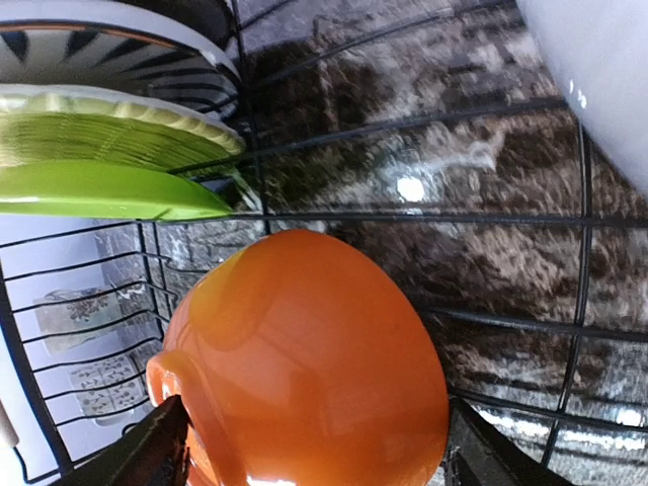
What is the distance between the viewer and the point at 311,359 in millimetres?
84

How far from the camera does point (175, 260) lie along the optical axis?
26.9 cm

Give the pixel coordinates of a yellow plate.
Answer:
[102,133]

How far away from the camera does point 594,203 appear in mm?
74

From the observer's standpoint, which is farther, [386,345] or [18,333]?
[18,333]

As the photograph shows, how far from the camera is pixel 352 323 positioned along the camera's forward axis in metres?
0.090

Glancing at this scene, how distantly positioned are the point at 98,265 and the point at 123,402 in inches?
10.58

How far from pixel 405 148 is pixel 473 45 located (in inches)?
1.68

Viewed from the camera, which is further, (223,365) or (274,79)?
(274,79)

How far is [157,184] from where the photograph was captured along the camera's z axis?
114 millimetres

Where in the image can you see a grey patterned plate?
(102, 46)

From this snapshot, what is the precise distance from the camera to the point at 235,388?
84 mm

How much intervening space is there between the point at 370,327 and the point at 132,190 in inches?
3.45

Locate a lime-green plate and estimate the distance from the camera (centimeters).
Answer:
[102,186], 9.9 centimeters

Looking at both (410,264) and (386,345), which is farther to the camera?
(410,264)

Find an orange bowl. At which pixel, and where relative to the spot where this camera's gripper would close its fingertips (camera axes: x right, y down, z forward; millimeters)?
(305, 366), offset (-3, -21, -10)

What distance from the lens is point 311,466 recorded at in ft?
0.258

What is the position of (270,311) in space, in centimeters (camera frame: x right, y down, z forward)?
(-1.2, 1.8, 9.1)

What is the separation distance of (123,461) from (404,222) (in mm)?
111

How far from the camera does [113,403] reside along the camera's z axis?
0.458 m

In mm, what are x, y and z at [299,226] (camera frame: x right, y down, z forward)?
(-7, -8, 157)
